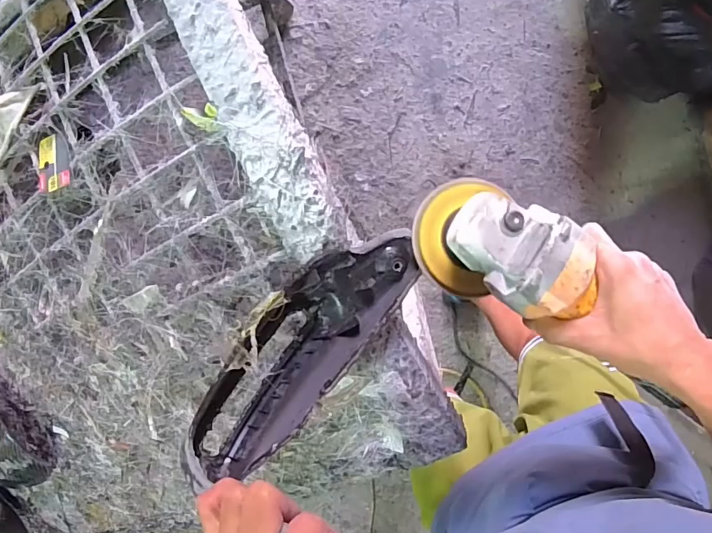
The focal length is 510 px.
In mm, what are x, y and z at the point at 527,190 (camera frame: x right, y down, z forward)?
(434, -194, 1241)

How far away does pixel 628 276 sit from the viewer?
31.1cm

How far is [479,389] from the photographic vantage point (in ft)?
4.539

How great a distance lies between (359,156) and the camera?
1.223 m

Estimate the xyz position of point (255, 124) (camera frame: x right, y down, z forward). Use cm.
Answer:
(-8.0, -10.8, 38.0)

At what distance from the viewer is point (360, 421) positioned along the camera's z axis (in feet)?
1.513

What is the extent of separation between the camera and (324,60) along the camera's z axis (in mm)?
1159

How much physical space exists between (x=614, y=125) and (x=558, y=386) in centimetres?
86.4

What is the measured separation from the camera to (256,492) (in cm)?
23.0

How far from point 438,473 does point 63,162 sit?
583mm

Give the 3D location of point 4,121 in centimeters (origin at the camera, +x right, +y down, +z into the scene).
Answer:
(-36.7, -14.2, 41.6)

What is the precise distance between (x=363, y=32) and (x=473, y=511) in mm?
1049

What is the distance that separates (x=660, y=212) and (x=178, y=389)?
1.326 meters

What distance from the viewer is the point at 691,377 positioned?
27.9cm

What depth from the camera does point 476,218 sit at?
0.348 metres

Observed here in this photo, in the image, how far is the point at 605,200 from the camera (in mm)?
1250

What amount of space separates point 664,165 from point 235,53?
1.274 meters

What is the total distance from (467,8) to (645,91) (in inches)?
19.76
